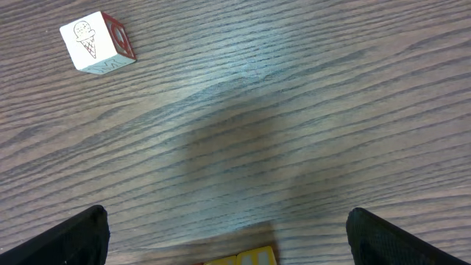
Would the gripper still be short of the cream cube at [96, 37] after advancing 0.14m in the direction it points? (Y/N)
N
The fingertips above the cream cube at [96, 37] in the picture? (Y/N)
N
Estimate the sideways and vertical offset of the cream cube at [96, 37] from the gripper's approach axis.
3.5in to the left / 2.5in up
